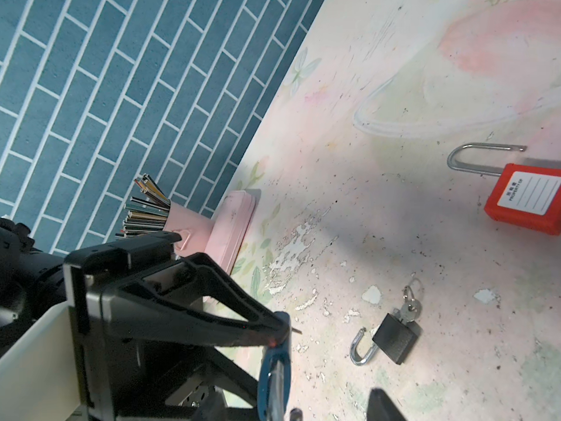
- When a scanner sweeps this picture from top to bottom, does it reach the black padlock seen at [396, 338] earlier than the red plastic-bodied padlock seen at [535, 194]?
- No.
- If a laser pointer's dot moved from the red plastic-bodied padlock seen at [535, 194] to the black padlock seen at [396, 338] on a screen displaying this picture, would it travel left or right?
- Left.
- Which way should the red plastic-bodied padlock seen at [535, 194] slide to reach the farther side edge of the photo, right or left?
- Left.
